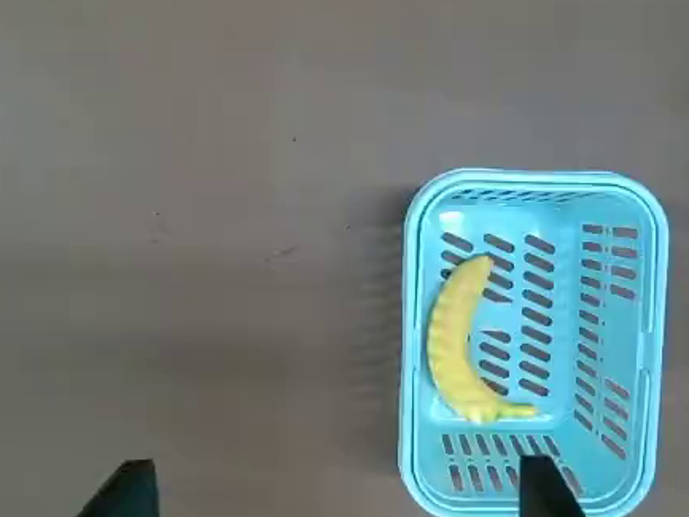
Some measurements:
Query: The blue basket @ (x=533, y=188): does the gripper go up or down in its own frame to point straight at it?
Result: Move the gripper up.
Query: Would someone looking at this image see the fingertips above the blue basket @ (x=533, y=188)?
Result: No.
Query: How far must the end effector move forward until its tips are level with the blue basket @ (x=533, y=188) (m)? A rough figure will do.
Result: Estimated 0.32 metres.
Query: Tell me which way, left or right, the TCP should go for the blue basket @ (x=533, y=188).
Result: Looks like right.
